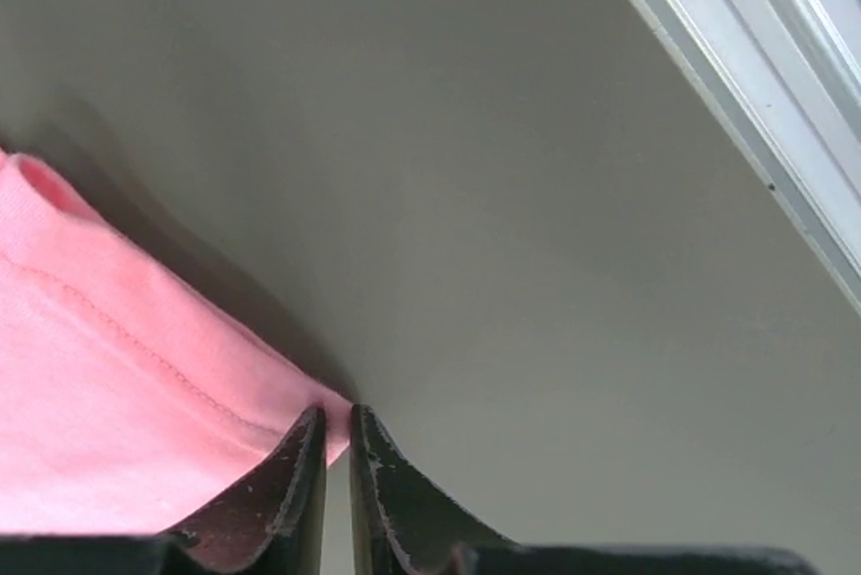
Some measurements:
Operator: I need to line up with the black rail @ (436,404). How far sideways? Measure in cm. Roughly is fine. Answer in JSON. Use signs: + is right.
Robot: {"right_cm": null}
